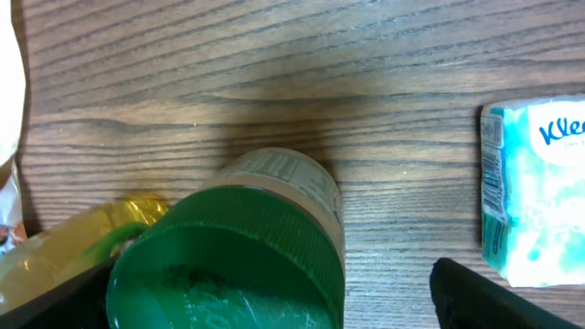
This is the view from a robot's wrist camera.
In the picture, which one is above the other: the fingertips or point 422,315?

the fingertips

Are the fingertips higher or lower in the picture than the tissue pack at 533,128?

lower

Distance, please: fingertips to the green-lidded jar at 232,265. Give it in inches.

1.2

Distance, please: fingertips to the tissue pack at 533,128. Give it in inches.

4.0

